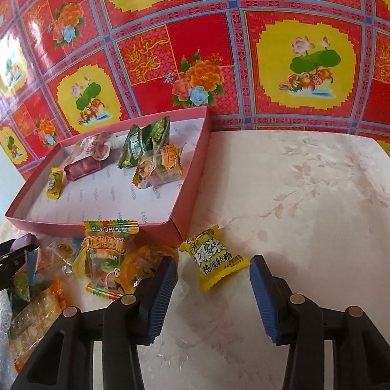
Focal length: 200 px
Can you tell me which is farther away, the yellow candy at 214,259 or pixel 265,93?
pixel 265,93
From this vantage point, how far off is the colourful gummy packet at 106,254 (cm)? No need to be exact.
12 cm
Camera-to-red patterned cloth at 246,69 range (cm)? No need to be exact.
19 cm
the depth at pixel 346,146 (cm)? No need to be exact.
18 cm
Does the gap between the lens and pixel 92,90 exceed 10 cm? True or false?
true
Can you tell how far pixel 49,126 is from the camera (cm)? No need to be exact.
29 cm
